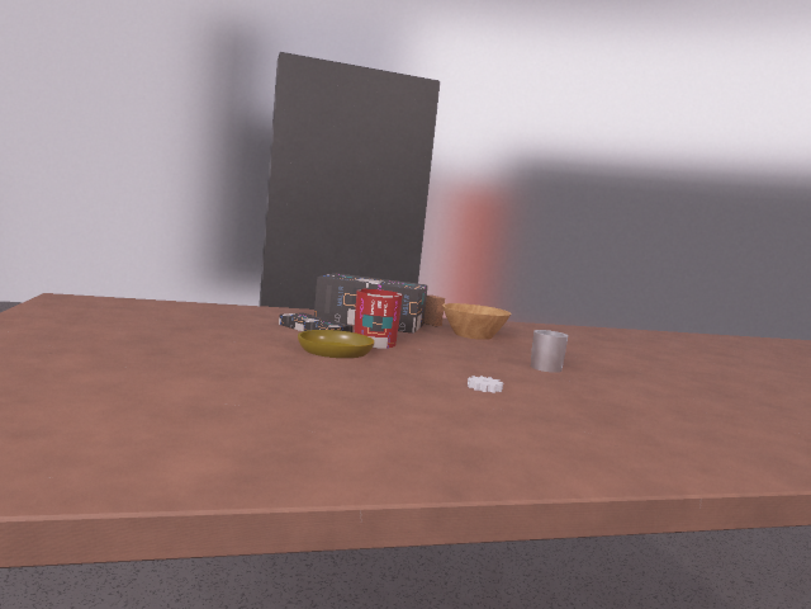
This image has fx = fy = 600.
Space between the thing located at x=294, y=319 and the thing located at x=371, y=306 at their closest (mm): 16
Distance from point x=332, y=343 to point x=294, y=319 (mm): 110
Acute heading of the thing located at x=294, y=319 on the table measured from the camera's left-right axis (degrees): 39
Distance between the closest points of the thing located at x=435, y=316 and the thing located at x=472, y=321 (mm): 21
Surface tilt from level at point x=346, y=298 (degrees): 90
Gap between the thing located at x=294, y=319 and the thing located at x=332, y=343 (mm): 20
